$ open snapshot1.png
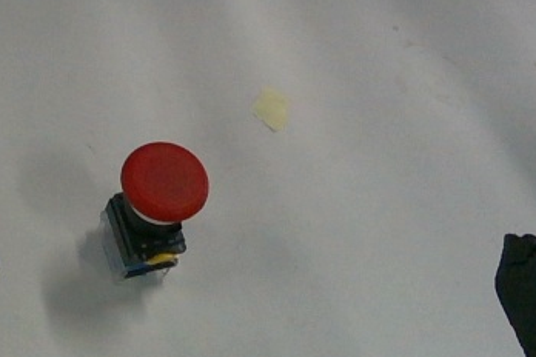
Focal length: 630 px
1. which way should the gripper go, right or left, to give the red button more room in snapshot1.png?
Right
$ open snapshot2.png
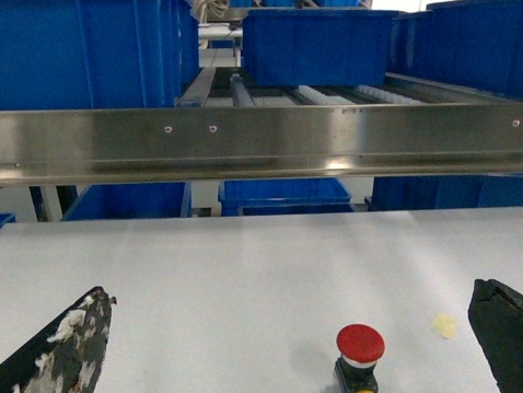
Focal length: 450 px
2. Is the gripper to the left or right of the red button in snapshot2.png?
Left
